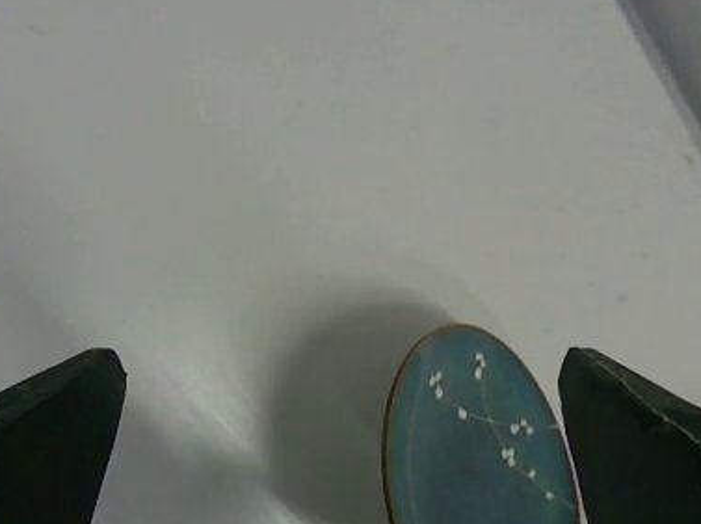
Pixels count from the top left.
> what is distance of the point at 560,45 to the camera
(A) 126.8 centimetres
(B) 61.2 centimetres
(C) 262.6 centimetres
(B)
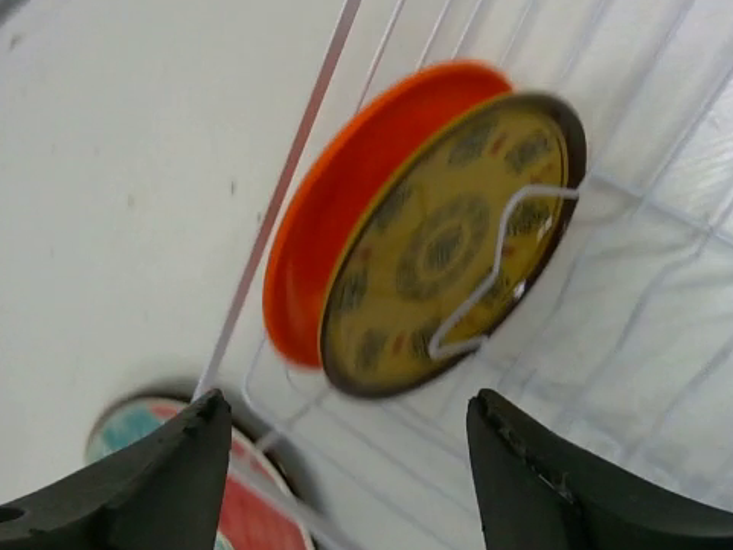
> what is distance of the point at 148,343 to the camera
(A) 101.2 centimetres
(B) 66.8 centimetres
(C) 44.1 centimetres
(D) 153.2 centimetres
(C)
